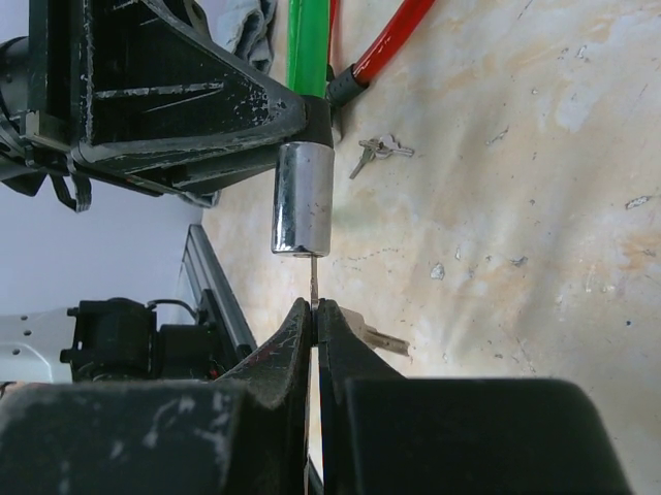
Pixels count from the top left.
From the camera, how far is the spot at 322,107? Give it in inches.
5.8 inches
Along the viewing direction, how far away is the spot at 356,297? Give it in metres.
0.247 metres
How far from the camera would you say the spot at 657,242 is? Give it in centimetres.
11.6 centimetres
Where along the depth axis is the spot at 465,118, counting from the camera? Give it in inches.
7.3 inches
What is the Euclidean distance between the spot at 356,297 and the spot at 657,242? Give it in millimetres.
156 millimetres
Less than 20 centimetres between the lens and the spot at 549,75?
yes
